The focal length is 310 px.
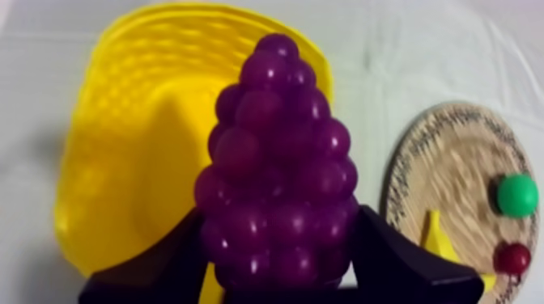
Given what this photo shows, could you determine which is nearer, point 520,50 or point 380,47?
point 380,47

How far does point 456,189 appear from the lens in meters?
0.365

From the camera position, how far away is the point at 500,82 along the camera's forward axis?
427 mm

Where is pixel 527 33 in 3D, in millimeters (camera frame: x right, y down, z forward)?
(565, -268, 480)

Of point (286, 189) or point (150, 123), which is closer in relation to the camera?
point (286, 189)

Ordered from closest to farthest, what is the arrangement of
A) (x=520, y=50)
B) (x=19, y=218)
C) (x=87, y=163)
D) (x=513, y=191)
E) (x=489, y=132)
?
(x=87, y=163) → (x=19, y=218) → (x=513, y=191) → (x=489, y=132) → (x=520, y=50)

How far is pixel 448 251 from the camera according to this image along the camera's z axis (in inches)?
12.39

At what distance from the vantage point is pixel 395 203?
0.336 meters

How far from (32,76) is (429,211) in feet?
1.724

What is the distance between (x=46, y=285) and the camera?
25.9cm

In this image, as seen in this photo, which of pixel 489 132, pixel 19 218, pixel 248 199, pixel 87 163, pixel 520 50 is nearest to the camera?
pixel 248 199

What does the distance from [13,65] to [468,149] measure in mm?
634

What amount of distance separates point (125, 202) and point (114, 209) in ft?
0.070

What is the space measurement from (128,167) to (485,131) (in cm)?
47.4

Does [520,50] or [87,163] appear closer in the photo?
[87,163]

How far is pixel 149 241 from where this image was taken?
28.7 centimetres

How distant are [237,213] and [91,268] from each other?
15.0cm

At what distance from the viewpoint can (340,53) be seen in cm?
37.3

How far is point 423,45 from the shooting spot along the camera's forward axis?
0.404m

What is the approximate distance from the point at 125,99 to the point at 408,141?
31.8 cm

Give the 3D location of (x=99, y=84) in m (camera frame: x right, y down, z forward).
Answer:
(-0.141, -0.058, 0.225)

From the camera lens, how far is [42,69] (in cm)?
30.2

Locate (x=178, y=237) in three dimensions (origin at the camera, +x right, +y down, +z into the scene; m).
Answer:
(-0.031, 0.028, 0.100)
